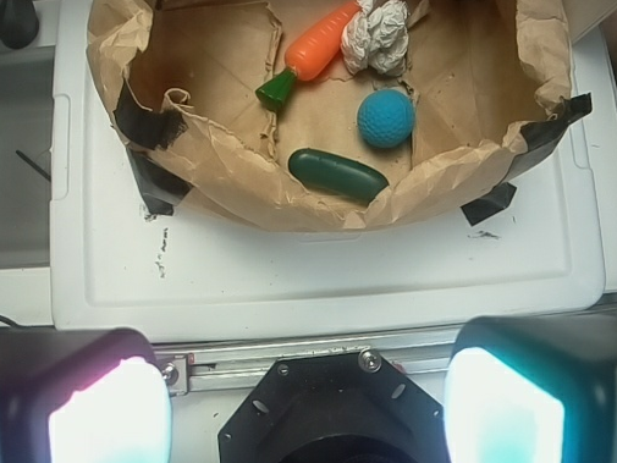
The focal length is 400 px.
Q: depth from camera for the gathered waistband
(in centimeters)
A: not in frame
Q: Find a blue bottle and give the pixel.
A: blue bottle not visible
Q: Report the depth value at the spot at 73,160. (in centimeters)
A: 29.8 centimetres
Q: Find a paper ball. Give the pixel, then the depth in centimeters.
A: 378,34, 26.0 centimetres
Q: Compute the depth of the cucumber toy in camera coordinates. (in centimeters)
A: 27.6 centimetres
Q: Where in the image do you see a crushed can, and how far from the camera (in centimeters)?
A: not in view
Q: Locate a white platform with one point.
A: 323,262
